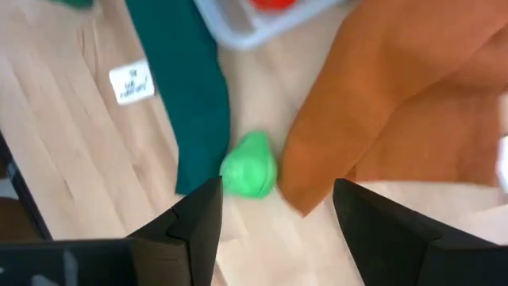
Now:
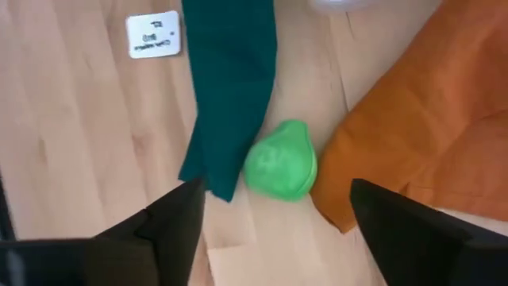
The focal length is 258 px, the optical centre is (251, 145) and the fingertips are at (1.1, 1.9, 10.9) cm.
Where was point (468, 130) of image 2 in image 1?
[392, 116]
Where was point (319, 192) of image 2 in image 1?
[283, 187]
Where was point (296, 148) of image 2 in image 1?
[255, 157]
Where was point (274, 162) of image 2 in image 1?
[238, 171]
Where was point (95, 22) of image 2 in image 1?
[85, 81]
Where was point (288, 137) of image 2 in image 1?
[248, 149]
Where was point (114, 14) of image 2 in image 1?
[99, 72]
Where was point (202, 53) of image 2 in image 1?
[170, 94]
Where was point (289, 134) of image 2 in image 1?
[249, 146]
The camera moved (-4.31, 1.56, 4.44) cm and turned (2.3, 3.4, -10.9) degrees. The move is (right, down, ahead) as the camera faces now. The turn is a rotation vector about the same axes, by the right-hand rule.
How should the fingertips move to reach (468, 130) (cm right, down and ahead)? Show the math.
Match in image 1: (392, 116)
Lens distortion: small
Corrected for the turn = (392, 116) rotated by (-2.3, -3.4, 10.9) degrees = (374, 152)
Disparity in x = 374 - 468 = -94 px
Pixels from centre = 374 - 251 = 123 px
Depth = (focal length · move right - pixels from centre · move ahead) / disparity = (258 · (-4.31) - 123 · 4.44) / (-94) = (-1111.98 - 546.12) / (-94) = -1658.1 / (-94) = 17.6 cm
Right of the camera ≈ 15.0 cm
Down from the camera ≈ -1.0 cm
From the fingertips = (right, down, depth) - fingertips = (15.0, -1.0, 17.6) - (1.1, 1.9, 10.9) = (13.9, -2.9, 6.7) cm
Between the fingers? no
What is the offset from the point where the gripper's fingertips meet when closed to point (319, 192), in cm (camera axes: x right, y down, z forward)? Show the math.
Match in image 1: (283, 187)
Lens distortion: small
Corrected for the turn = (283, 187) rotated by (-2.3, -3.4, 10.9) degrees = (258, 201)
Disparity in x = 258 - 319 = -61 px
Pixels from centre = 258 - 251 = 7 px
Depth = (focal length · move right - pixels from centre · move ahead) / disparity = (258 · (-4.31) - 7 · 4.44) / (-61) = (-1111.98 - 31.08) / (-61) = -1143.06 / (-61) = 18.7 cm
Right of the camera = (x - centre x) · depth / focal length = (319 - 251) · 18.7 / 258 = 4.9 cm
Down from the camera = (y - centre y) · depth / focal length = (192 - 145) · 18.7 / 258 = 3.4 cm
From the fingertips = (right, down, depth) - fingertips = (4.9, 3.4, 18.7) - (1.1, 1.9, 10.9) = (3.8, 1.5, 7.8) cm
Between the fingers? no
